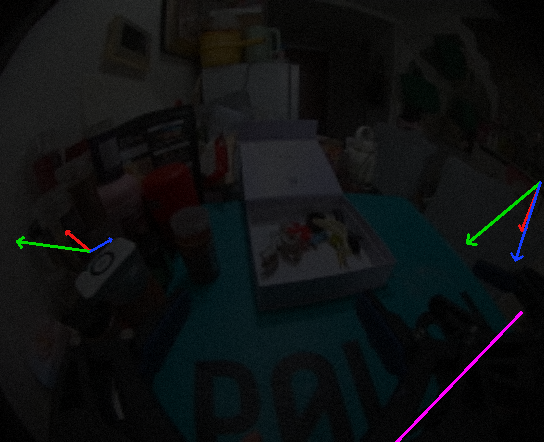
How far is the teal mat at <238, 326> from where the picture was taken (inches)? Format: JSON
{"result_in": 10.7}
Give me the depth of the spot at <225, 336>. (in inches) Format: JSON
{"result_in": 10.1}
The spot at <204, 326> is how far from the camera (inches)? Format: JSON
{"result_in": 10.5}
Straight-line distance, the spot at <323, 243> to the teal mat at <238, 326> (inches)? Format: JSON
{"result_in": 9.0}
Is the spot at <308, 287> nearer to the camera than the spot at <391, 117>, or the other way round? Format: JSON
{"result": "spot at <308, 287>"}
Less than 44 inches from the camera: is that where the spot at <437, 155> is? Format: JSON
{"result": false}
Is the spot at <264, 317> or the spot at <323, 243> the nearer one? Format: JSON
{"result": "spot at <264, 317>"}
